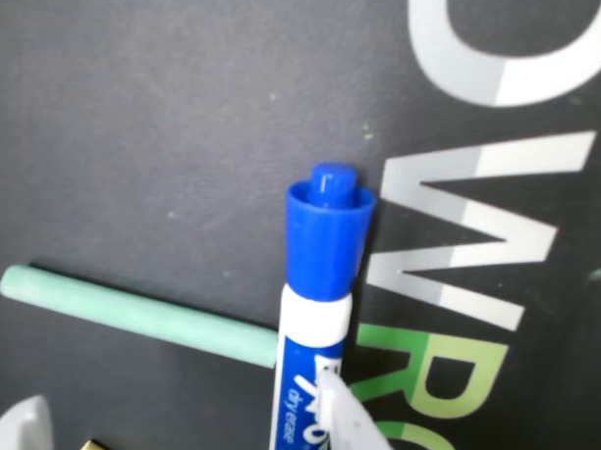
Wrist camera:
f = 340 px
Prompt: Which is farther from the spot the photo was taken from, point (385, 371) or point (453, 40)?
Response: Point (385, 371).

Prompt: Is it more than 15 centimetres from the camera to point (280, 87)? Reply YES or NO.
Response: NO.

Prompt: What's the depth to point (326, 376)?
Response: About 8 centimetres.

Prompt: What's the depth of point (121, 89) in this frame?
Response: About 8 centimetres.

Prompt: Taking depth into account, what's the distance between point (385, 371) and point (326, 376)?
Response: About 3 centimetres.

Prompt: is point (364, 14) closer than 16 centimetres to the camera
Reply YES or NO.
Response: YES.

